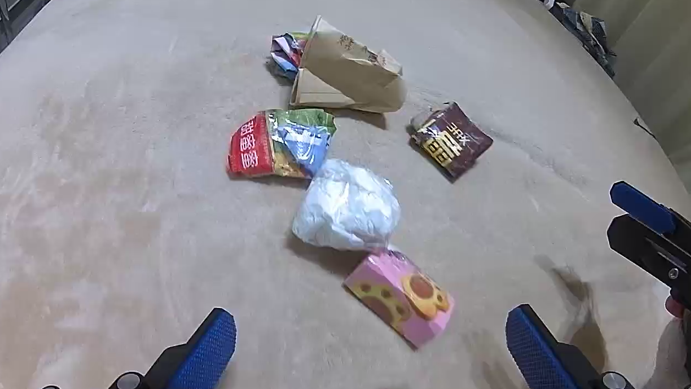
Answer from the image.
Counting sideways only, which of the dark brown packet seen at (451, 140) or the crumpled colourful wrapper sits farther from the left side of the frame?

the dark brown packet

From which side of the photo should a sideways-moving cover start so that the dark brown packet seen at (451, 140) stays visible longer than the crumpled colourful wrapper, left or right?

left

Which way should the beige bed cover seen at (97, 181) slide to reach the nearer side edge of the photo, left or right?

left

